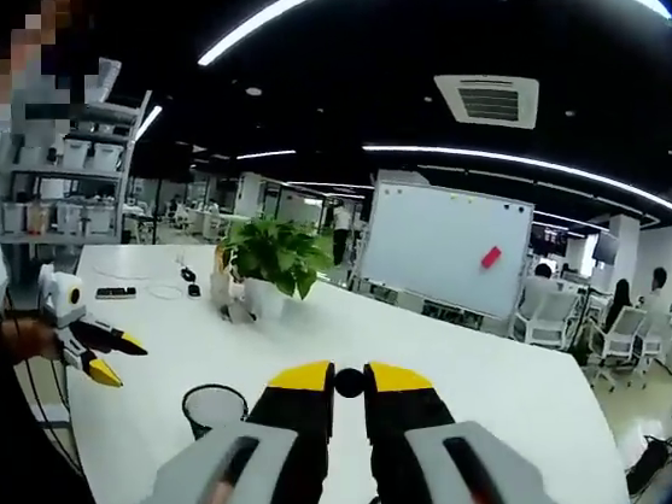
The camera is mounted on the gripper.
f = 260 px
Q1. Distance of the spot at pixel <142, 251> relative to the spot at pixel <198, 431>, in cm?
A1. 152.9 cm

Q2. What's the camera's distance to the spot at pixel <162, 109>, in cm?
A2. 339.7 cm

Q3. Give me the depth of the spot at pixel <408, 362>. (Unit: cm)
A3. 64.9 cm

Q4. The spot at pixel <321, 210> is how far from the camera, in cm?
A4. 502.8 cm

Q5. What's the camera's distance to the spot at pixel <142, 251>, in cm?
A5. 128.9 cm

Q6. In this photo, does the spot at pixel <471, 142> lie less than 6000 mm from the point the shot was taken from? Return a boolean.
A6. true

